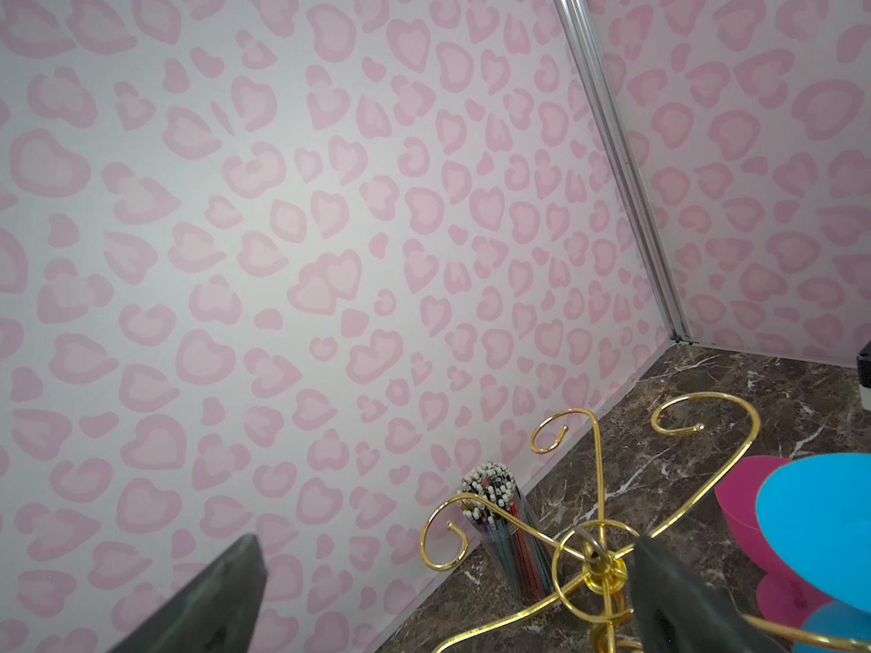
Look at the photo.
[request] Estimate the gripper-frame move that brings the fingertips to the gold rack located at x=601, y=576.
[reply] You'd move 92 mm to the right, 120 mm down and 73 mm forward.
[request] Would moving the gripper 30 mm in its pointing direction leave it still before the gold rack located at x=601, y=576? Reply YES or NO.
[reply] YES.
